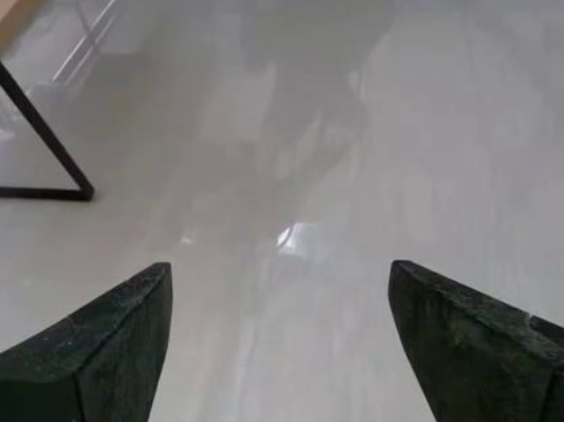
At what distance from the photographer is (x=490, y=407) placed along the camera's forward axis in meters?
0.073

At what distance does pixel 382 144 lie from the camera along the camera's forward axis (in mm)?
358

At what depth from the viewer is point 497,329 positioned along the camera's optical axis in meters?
0.072

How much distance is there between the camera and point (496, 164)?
0.338 m

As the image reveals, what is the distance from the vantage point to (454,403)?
83 mm

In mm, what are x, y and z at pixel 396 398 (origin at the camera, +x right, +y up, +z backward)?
(62, -103, -244)

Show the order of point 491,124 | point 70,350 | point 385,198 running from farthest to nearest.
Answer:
point 491,124 > point 385,198 > point 70,350

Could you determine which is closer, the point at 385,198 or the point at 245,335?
the point at 245,335

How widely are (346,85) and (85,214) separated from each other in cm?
25.5

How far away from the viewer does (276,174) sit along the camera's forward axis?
0.346m

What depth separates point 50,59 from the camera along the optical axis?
0.467 metres

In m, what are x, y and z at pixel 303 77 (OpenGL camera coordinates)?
(0.019, 0.127, -0.416)

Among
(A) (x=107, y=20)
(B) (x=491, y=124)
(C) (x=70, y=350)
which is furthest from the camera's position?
(A) (x=107, y=20)

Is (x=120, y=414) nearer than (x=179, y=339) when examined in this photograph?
Yes

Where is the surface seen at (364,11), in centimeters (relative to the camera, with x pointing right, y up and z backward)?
(8.7, 21.4, -47.4)

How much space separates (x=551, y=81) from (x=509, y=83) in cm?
3.3

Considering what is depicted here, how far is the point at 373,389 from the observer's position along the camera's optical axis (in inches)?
9.76

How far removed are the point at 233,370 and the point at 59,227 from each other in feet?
0.593

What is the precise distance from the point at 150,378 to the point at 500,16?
19.34 inches

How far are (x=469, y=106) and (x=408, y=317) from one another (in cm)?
32.5

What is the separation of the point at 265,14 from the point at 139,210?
28.4 centimetres

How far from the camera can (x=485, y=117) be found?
36.8 cm
